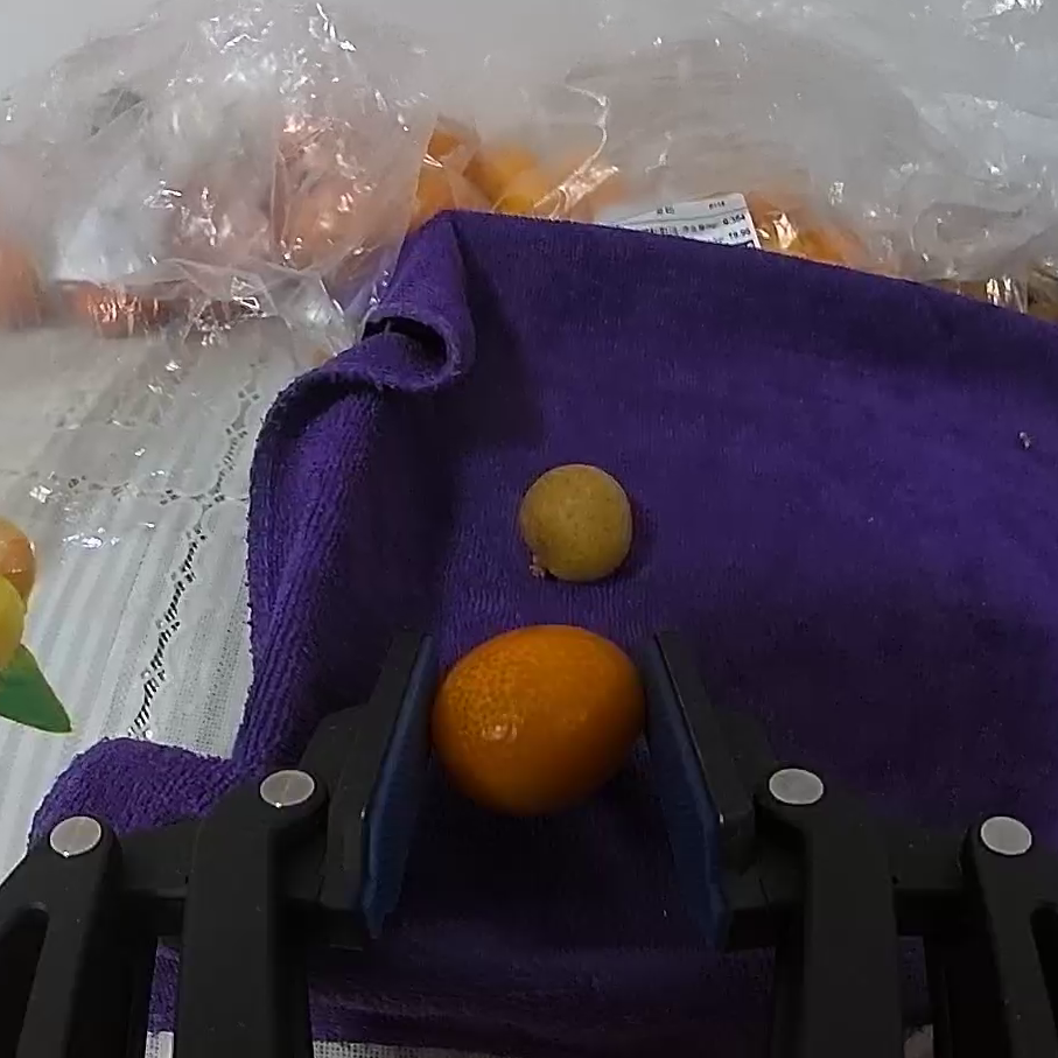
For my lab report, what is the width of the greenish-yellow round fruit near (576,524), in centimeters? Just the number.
2.5
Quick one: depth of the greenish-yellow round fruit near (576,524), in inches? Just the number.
6.0
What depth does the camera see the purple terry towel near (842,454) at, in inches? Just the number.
8.0
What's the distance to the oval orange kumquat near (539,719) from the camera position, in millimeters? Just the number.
100
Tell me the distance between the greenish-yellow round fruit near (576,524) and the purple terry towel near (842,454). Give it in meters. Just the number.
0.100
